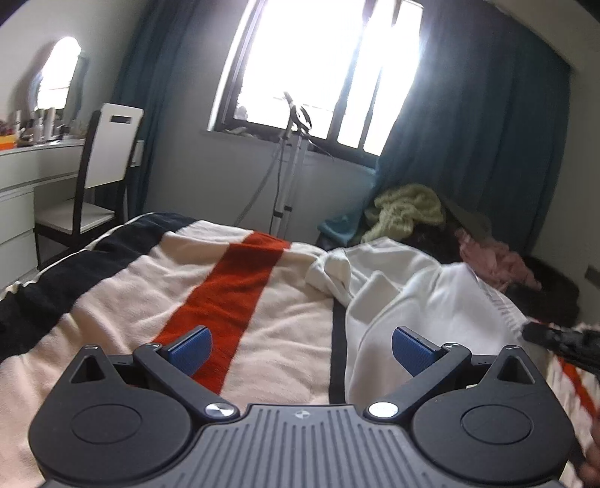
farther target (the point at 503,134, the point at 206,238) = point at 503,134
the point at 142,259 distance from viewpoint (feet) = 1.4
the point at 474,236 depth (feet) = 4.4
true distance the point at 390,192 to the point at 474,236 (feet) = 1.8
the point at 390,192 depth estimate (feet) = 4.9
